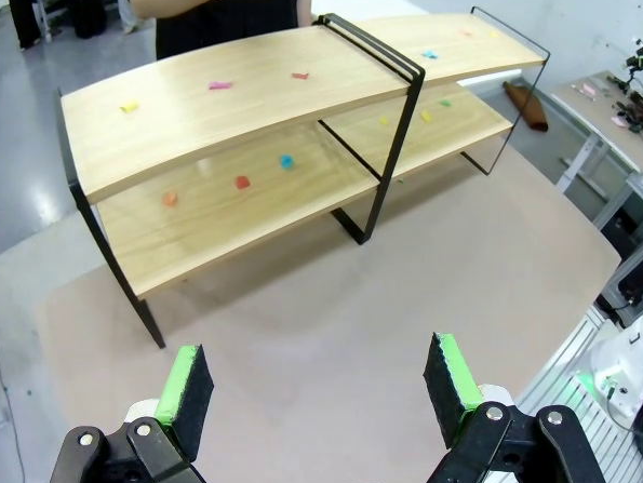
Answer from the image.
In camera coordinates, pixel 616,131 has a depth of 1421 mm.
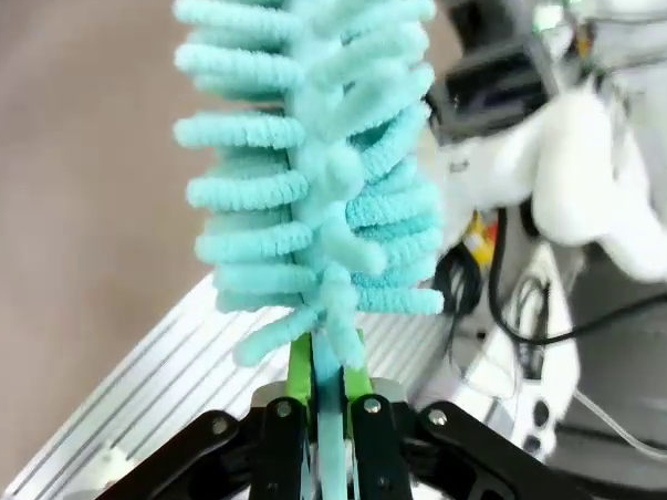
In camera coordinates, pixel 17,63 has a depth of 278 mm.
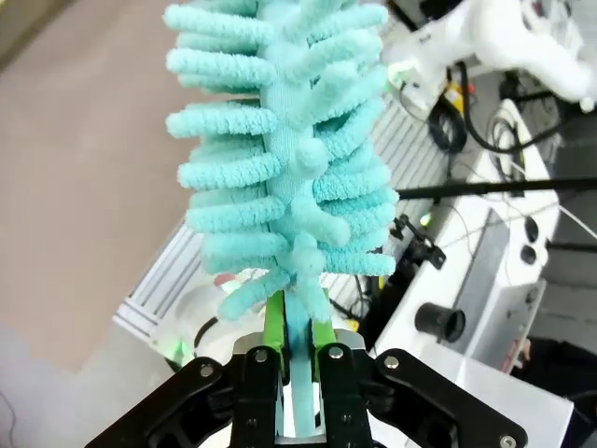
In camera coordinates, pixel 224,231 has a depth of 111 mm.
